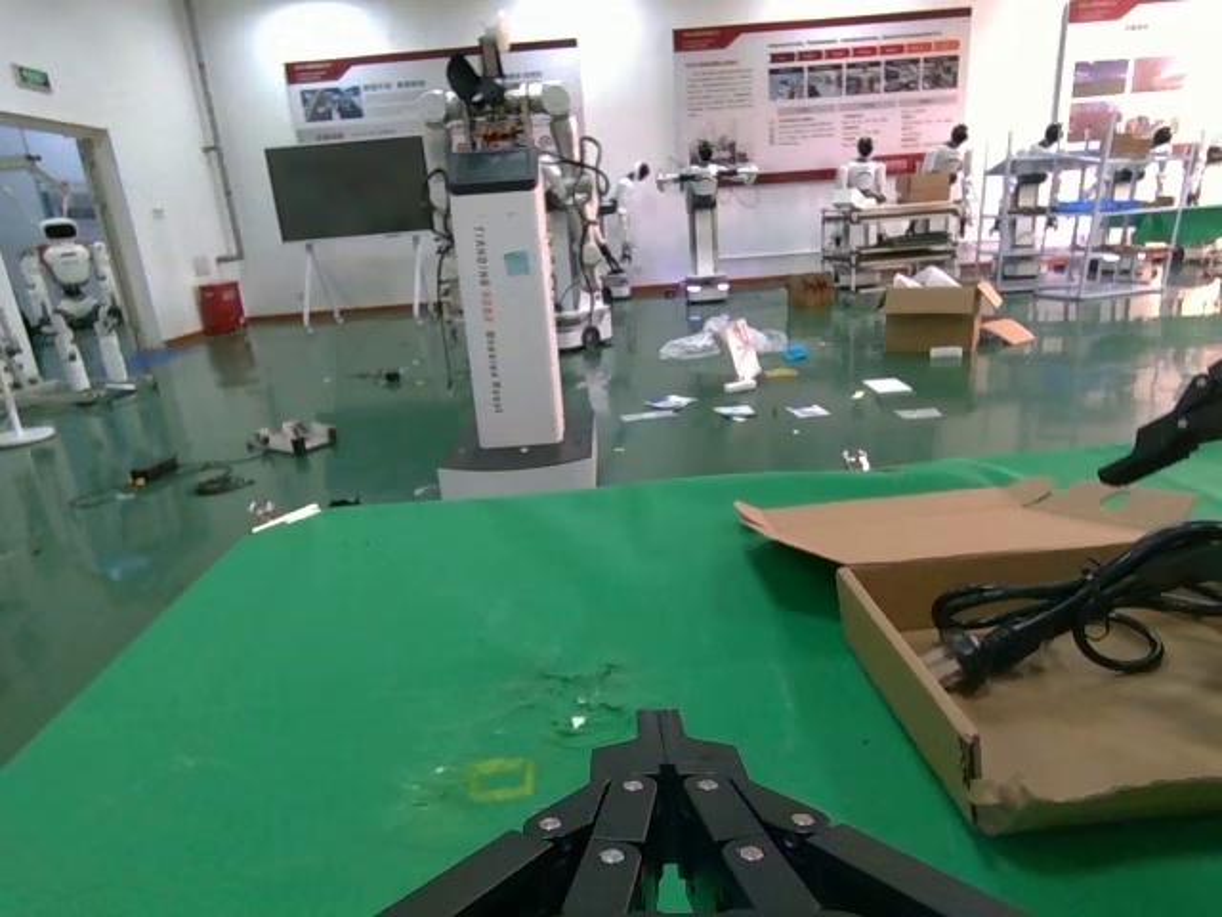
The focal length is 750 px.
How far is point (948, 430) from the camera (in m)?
3.116
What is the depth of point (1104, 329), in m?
4.500
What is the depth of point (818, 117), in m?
6.147
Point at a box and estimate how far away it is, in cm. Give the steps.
Pixel: (913, 190)
Opposite edges: (898, 189), (949, 187)
Span in pixels = √((949 − 898)² + (189 − 187)²) = 51 px
Physical span ≈ 38.7 cm
Distance = focal length × physical span ÷ span in pixels = 750 × 38.7 ÷ 51 = 569.1 cm
